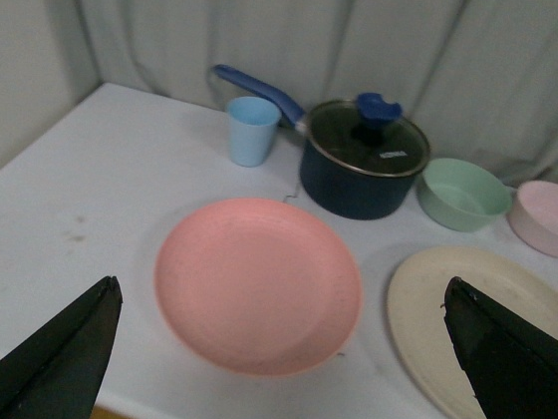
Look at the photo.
From where the picture was taken, the pink plate at (256, 283) is about 45.2 cm away.
In the wrist camera image, the vertical offset of the pink plate at (256, 283) from the gripper's pointing line is 24.2 cm down.
